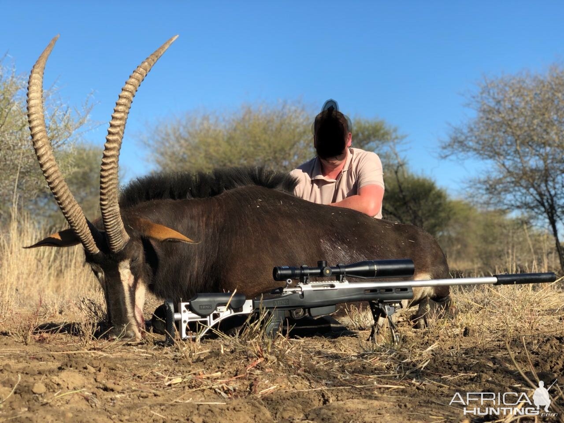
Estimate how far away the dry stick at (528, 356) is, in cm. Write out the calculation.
Opposite edges: (521, 336), (537, 382)
Real size ≈ 26.1 cm
Size in pixels = √((537 - 521)² + (382 - 336)²) = 49 px
Focal length ≈ 580 px
Depth = focal length · real size / size in pixels = 580 · 26.1 / 49 = 308.9 cm
